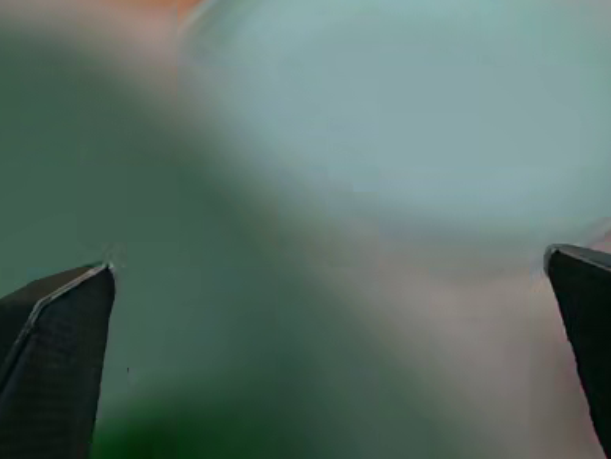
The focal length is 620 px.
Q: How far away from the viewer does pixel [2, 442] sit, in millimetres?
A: 60
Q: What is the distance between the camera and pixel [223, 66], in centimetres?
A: 27.2
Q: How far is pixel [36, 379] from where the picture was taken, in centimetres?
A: 6.8
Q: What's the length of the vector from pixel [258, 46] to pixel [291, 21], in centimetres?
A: 2.6
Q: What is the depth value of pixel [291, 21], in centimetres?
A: 29.8
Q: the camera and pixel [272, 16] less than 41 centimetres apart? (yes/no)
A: yes
